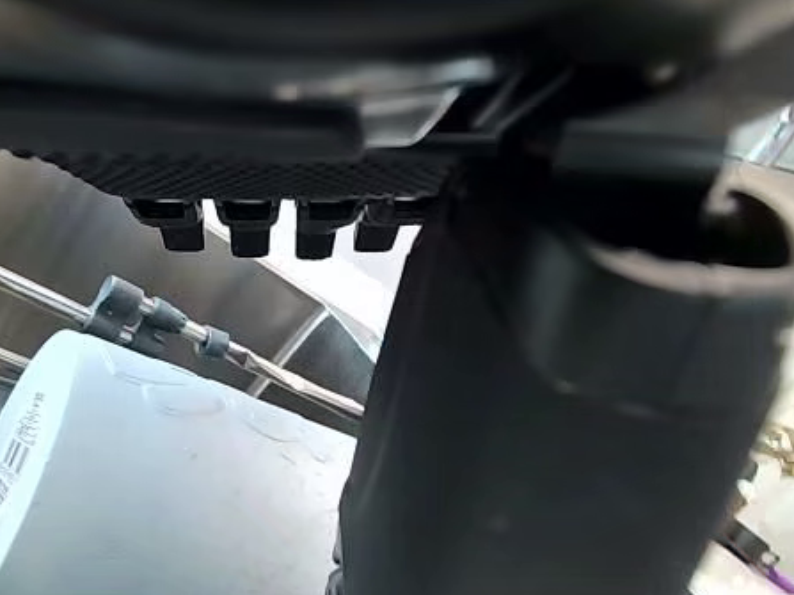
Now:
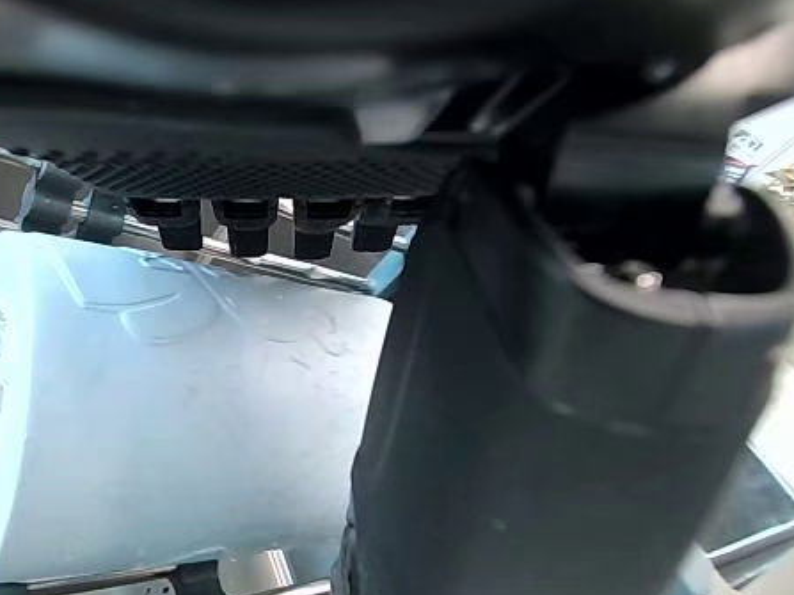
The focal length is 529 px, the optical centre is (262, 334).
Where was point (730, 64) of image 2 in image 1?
moved
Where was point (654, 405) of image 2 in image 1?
on the gripper
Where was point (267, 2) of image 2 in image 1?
on the gripper
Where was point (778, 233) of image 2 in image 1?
on the gripper
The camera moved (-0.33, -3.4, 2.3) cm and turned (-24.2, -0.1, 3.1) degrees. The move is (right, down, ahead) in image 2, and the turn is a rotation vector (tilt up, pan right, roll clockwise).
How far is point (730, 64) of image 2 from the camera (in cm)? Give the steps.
Same point in image 1: it moved, so can't triangulate
Estimated depth ≈ 4.3 cm
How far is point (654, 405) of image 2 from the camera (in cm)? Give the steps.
Same point in image 1: it moves with the camera, so can't triangulate
Estimated depth ≈ 4.2 cm
